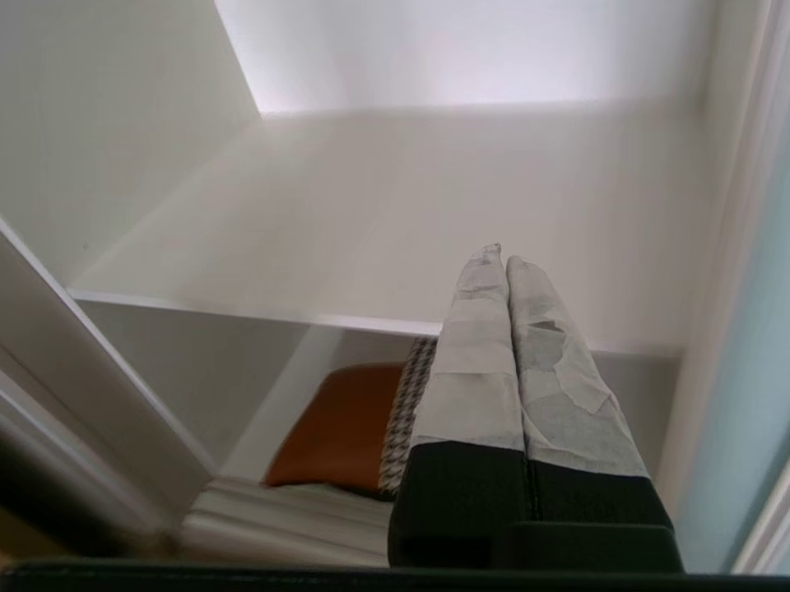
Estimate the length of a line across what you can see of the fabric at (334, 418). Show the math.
Real size ≈ 19.9 cm
Edges: (323, 482), (343, 369)
Apparent size = √((343 − 323)² + (482 − 369)²) = 115 px
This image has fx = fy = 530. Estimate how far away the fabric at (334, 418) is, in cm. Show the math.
Distance = focal length × real size ÷ apparent size = 530 × 19.9 ÷ 115 = 91.7 cm
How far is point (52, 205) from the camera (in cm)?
63.7
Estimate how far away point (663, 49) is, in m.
0.727
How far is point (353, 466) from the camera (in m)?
0.830
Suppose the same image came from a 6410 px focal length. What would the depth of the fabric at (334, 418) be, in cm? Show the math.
Distance = focal length × real size ÷ apparent size = 6410 × 19.9 ÷ 115 = 1109.2 cm
